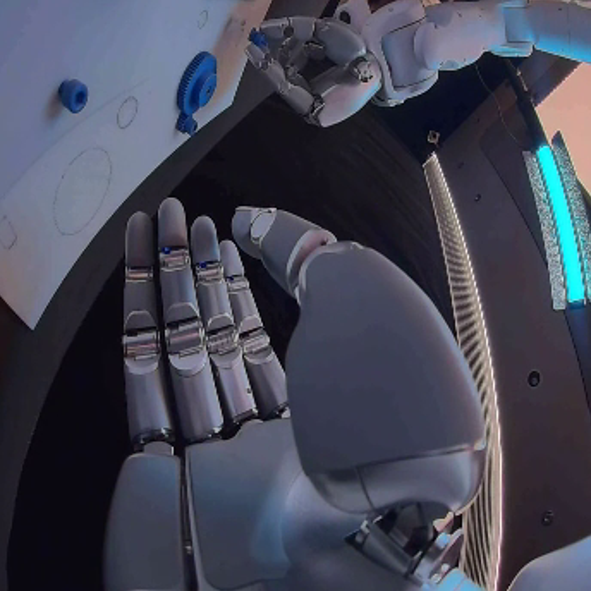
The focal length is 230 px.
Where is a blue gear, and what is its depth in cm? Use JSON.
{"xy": [198, 83], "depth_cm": 19.7}
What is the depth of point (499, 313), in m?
1.40
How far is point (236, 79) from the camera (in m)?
0.31
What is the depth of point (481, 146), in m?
1.98
